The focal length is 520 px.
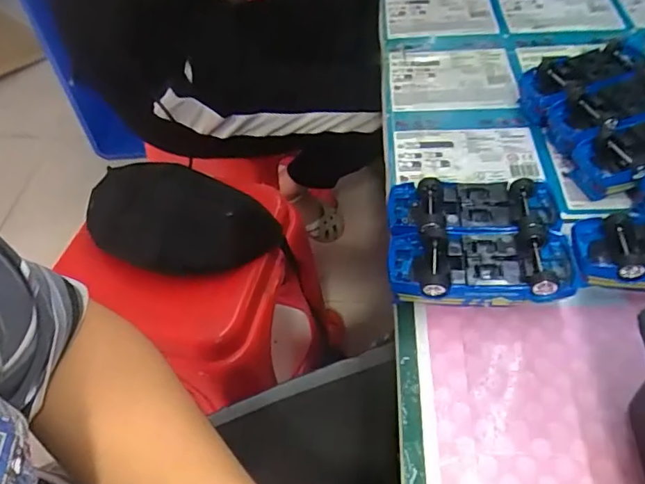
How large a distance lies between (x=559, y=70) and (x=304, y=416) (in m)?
0.44

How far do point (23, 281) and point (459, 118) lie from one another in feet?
1.46

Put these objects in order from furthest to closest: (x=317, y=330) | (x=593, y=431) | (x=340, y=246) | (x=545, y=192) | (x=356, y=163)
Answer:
(x=340, y=246)
(x=356, y=163)
(x=317, y=330)
(x=545, y=192)
(x=593, y=431)

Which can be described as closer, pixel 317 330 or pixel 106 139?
pixel 317 330

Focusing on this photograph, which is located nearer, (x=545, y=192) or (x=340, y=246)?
(x=545, y=192)

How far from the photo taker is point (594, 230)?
1.368ft

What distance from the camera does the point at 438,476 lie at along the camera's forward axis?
1.052 feet

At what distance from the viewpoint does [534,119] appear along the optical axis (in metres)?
0.54

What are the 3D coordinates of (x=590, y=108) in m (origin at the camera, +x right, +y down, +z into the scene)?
(0.265, -0.132, 0.509)

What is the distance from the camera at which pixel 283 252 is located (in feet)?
2.41

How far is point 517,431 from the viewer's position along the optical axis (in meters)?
0.34

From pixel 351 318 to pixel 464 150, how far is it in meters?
0.89

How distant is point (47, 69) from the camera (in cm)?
217.9

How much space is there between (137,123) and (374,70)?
0.46 meters

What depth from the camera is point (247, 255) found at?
726 mm

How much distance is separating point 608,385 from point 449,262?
13.6 centimetres

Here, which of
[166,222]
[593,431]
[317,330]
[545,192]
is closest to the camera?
[593,431]

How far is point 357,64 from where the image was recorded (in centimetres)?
79.0

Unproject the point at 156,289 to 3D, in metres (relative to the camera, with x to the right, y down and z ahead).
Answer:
(-0.205, 0.059, 0.637)

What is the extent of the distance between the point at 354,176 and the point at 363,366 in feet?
3.43

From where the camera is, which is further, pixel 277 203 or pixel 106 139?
pixel 106 139

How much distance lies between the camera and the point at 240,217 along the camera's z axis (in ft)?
2.22

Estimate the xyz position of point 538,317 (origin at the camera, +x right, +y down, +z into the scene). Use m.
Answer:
(0.164, 0.057, 0.392)
